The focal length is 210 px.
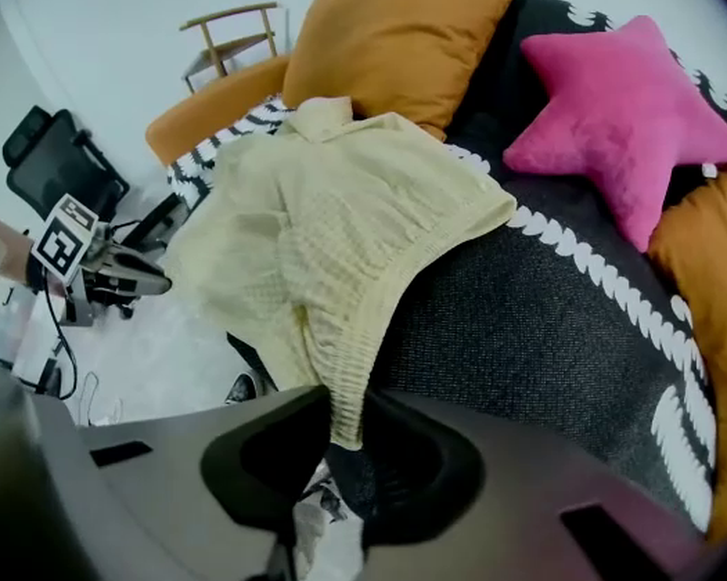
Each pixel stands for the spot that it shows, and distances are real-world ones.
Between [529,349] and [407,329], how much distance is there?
3.74 inches

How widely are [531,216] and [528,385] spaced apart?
0.172m

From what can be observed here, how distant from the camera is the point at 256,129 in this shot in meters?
0.413

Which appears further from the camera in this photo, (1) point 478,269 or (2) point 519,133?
(2) point 519,133

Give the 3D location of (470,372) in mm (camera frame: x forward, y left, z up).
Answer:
(137, -76, -59)

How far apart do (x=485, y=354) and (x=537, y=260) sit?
0.342 ft

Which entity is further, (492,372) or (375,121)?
(375,121)

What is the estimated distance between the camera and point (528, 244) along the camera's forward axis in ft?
0.567

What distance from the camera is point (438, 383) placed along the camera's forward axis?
139mm

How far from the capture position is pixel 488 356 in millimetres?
139

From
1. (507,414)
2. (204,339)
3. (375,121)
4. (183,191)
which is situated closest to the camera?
(507,414)

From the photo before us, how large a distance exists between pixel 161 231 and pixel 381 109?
1.576 metres

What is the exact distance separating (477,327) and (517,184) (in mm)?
207

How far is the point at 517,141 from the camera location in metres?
0.237

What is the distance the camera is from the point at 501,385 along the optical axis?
5.06 inches

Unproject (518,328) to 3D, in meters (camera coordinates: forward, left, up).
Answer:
(0.142, -0.119, -0.030)

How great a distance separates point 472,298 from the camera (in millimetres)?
161

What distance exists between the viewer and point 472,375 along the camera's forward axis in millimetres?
136

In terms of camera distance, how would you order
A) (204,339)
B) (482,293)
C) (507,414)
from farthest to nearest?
(204,339) → (482,293) → (507,414)

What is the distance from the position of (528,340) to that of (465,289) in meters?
0.063

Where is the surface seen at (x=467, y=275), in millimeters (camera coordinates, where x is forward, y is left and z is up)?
(171, -89, 12)

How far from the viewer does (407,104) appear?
0.815 feet
